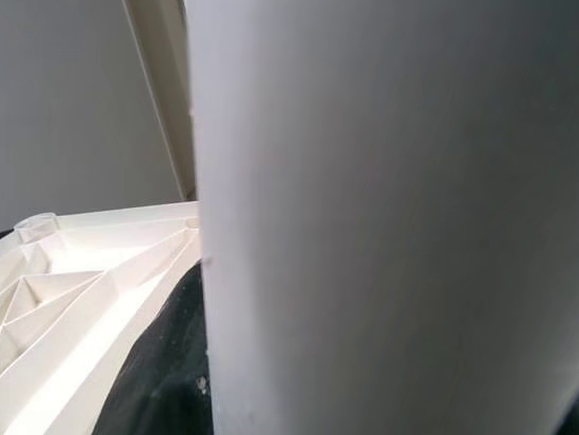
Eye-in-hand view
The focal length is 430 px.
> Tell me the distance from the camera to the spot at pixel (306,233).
The spot at pixel (306,233) sits about 2.2 inches away.
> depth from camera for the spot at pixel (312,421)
Depth: 2.5 inches.
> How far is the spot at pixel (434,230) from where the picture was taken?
Maybe 2.0 inches.
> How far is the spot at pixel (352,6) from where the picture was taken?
1.8 inches from the camera.
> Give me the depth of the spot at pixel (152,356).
2.6 inches.
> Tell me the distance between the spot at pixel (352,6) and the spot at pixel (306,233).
They're about 1.1 inches apart.
